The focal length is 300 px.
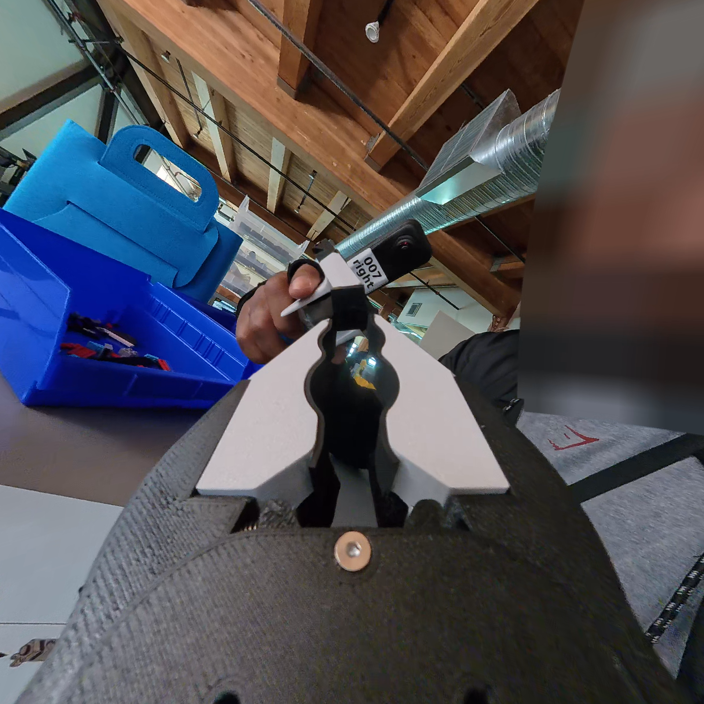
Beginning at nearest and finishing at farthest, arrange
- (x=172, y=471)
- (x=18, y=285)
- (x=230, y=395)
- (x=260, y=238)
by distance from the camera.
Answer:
(x=172, y=471) → (x=230, y=395) → (x=18, y=285) → (x=260, y=238)

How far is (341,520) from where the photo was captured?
334 mm

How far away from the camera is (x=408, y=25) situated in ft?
7.611

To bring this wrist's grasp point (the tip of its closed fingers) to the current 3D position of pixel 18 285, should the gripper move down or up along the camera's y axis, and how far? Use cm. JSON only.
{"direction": "up", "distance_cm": 4.2}

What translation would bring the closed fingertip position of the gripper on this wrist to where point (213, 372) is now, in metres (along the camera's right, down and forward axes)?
(-0.196, 0.045, 0.265)

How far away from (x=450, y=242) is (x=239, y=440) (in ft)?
15.386

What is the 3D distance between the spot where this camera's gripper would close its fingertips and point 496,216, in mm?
4290

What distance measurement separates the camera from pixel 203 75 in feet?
10.631

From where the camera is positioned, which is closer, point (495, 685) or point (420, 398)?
point (495, 685)

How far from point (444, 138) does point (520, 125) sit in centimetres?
174.0

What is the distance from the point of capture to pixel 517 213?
3.458m

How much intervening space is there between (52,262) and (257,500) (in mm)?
543

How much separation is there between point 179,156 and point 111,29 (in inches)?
251.29

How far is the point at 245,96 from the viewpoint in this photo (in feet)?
10.656

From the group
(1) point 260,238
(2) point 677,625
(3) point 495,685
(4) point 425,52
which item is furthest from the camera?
(4) point 425,52

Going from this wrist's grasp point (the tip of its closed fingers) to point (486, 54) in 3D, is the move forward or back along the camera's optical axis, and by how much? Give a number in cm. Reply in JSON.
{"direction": "forward", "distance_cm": 179.6}

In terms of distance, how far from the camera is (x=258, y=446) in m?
0.073

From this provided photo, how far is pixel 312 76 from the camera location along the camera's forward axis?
3306 millimetres

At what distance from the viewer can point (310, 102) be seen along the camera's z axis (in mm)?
3424

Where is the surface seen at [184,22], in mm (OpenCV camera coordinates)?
(-1685, -3324, 2980)

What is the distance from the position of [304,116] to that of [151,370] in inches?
165.51

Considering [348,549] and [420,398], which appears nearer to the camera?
[348,549]

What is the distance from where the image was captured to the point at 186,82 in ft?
15.370

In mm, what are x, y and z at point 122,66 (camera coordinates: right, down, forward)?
(-3701, -4613, 4767)

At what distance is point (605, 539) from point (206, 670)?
32.8cm

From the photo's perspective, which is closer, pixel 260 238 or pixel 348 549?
pixel 348 549

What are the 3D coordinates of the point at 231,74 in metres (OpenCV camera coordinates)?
(-1.290, -2.980, 3.173)
